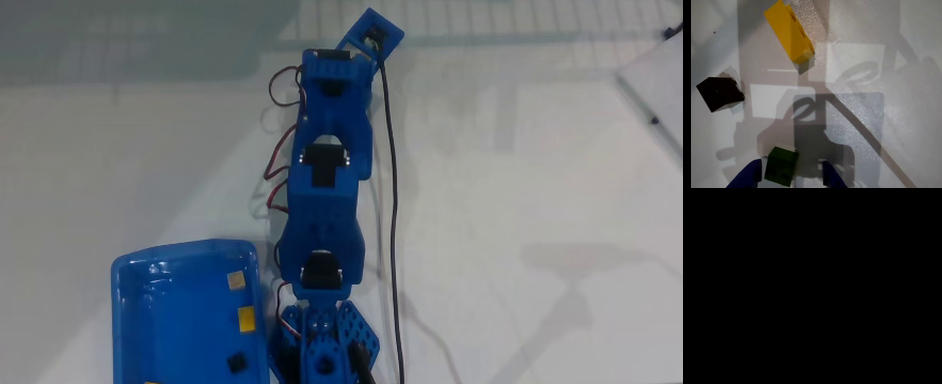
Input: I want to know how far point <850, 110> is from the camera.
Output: 4.6 inches.
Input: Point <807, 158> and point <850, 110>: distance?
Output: 2.4 inches.
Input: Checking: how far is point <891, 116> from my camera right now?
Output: 4.4 inches.
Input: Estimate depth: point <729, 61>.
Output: 4.9 inches.
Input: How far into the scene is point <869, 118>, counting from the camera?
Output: 4.5 inches.
